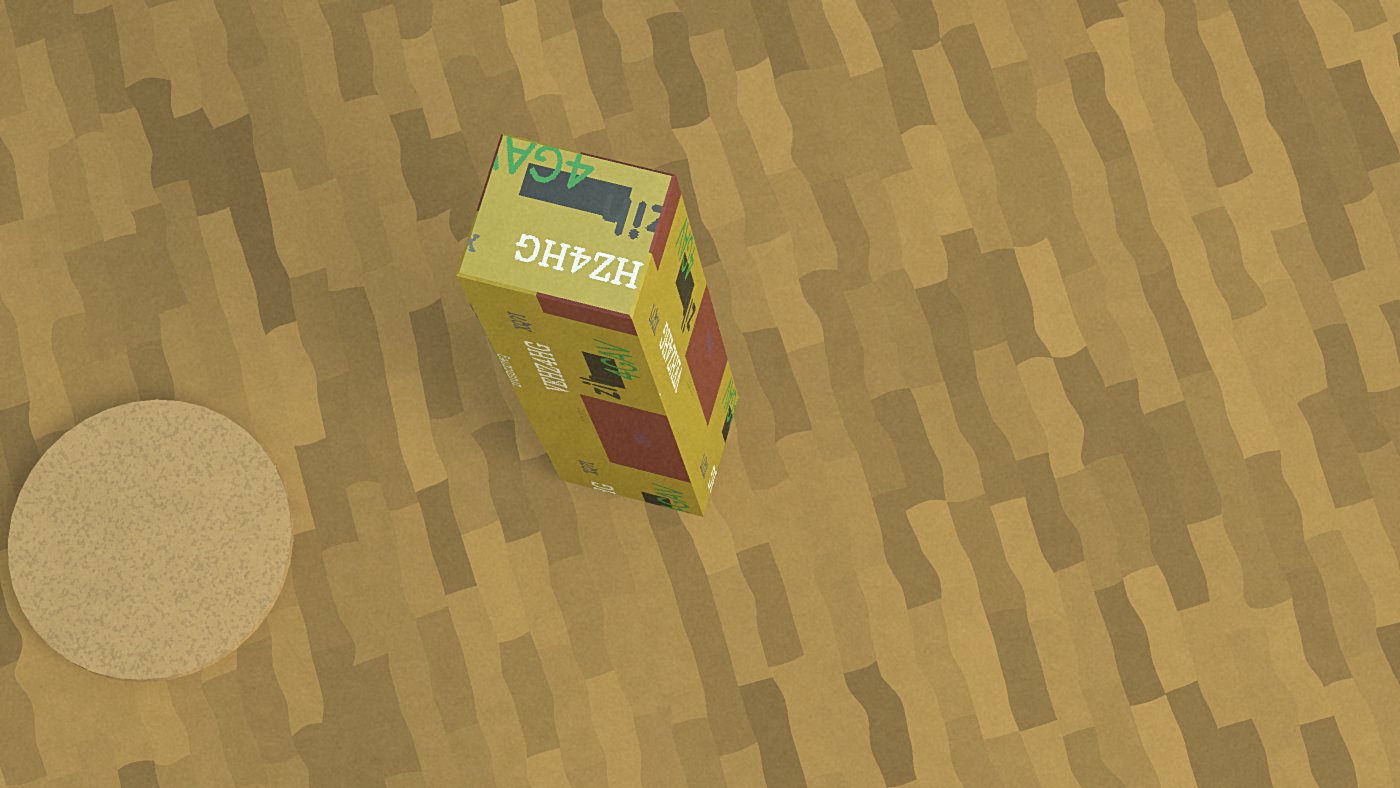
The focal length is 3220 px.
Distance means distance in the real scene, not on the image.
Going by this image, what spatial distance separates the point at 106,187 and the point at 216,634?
15.1 cm

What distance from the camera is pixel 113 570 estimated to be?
97.1cm

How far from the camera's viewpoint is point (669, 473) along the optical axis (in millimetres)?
921

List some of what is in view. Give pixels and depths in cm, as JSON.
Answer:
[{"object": "box", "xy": [602, 321], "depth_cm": 78.8}]

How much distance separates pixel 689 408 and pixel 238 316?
17.7cm

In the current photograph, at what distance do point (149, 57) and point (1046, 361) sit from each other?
0.987 feet

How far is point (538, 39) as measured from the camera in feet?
3.323

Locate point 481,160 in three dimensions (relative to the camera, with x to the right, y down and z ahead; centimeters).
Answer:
(-6.8, -7.3, 100.3)

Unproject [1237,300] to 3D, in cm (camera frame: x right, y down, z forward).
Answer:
(16.2, -2.8, 96.8)

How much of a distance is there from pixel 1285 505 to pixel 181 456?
1.089ft

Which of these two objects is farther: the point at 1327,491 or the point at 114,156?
the point at 114,156

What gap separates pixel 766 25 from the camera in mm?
1007

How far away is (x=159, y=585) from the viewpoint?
0.969 metres

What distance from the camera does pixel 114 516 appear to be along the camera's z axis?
97.6 cm

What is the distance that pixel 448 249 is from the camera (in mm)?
995

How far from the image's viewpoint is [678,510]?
37.95 inches
